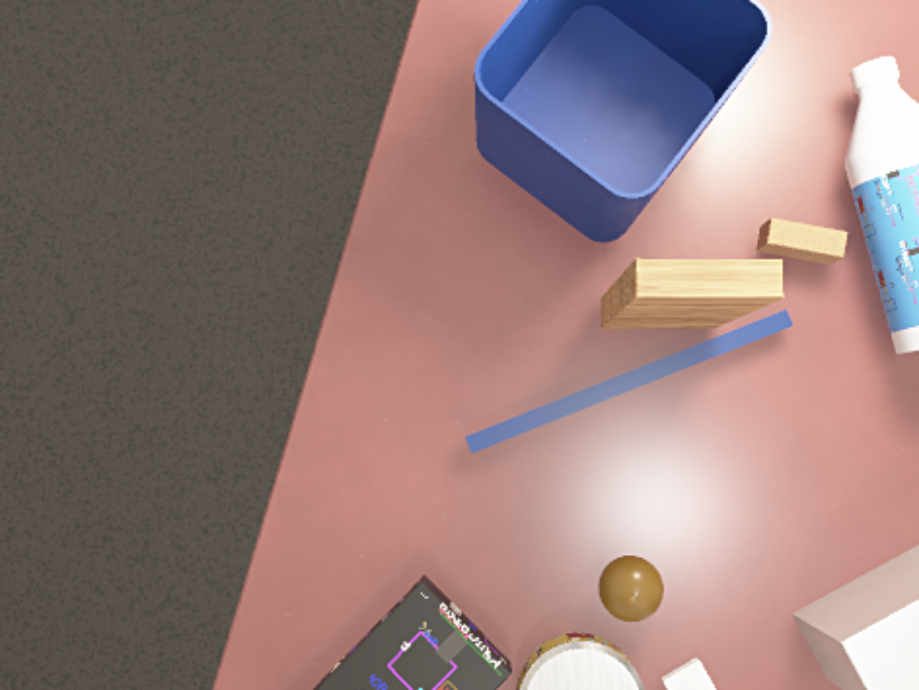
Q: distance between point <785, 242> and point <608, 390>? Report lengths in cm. 15.8
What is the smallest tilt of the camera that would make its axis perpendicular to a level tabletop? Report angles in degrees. 5
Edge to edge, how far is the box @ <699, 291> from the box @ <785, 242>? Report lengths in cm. 4.6
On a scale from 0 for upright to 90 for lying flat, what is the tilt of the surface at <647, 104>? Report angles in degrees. 90
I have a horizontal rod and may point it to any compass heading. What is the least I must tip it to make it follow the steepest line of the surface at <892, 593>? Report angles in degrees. 90
